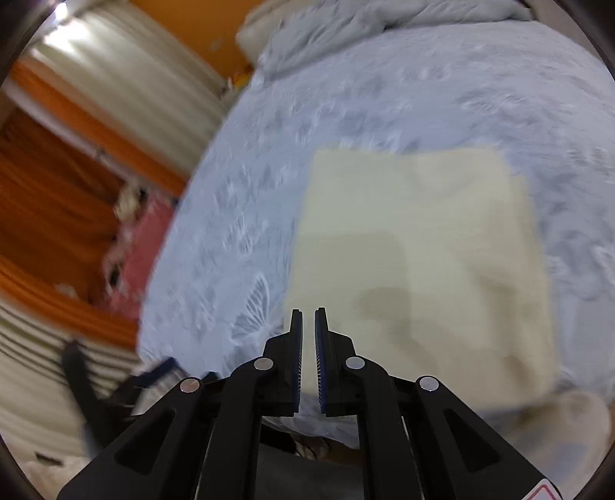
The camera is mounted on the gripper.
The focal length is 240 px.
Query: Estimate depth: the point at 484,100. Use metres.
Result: 0.250 m
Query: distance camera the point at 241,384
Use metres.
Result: 0.067 m
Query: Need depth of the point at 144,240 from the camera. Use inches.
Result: 46.9 in
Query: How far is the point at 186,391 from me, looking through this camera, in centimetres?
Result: 6.2 cm
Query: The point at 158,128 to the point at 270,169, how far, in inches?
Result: 54.8 in
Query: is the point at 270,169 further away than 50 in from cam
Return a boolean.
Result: false
